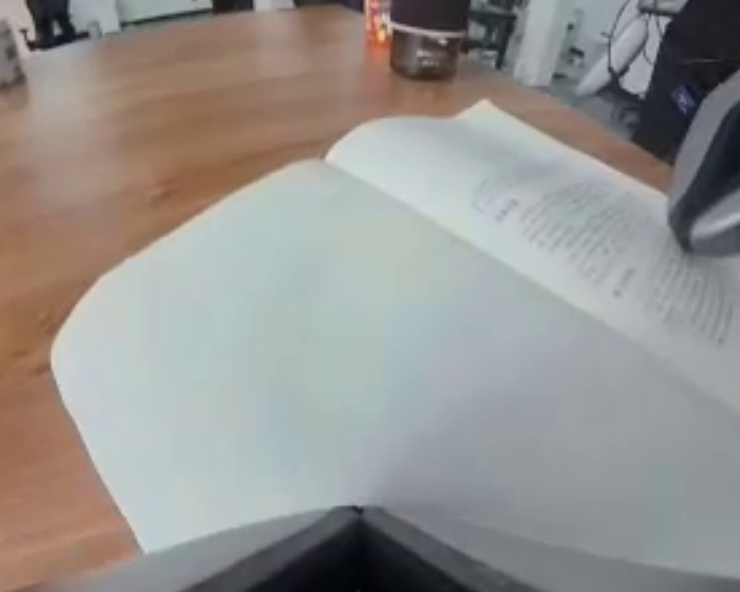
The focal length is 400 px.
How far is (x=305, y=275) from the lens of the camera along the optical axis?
16.7 centimetres

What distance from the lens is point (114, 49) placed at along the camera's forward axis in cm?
55.6

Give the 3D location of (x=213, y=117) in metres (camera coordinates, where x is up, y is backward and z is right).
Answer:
(0.171, -0.351, -0.146)

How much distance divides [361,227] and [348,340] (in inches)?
2.42

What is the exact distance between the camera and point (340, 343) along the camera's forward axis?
148 millimetres

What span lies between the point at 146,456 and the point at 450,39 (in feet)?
1.62

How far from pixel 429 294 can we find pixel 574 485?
0.287ft

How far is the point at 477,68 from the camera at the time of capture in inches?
20.94

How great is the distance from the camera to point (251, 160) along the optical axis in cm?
29.4

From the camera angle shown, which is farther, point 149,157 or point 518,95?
point 518,95

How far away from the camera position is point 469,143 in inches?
9.10

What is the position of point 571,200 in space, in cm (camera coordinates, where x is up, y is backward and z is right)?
(5.1, -20.2, 10.7)

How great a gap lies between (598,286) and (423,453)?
10.4 cm

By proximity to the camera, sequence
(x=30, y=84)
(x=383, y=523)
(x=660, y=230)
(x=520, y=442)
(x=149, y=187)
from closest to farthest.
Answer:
(x=383, y=523) → (x=520, y=442) → (x=660, y=230) → (x=149, y=187) → (x=30, y=84)

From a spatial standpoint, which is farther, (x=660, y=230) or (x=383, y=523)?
(x=660, y=230)

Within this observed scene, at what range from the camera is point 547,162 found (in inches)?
9.66

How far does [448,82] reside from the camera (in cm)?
46.7

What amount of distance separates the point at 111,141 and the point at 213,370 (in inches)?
11.63

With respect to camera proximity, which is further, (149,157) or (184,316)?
(149,157)

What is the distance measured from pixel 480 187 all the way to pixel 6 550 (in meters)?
0.26

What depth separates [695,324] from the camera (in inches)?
5.88

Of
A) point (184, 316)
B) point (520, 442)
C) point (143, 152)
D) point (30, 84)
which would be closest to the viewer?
point (520, 442)

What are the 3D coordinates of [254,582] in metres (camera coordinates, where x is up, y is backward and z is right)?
(-0.052, -0.062, -0.020)
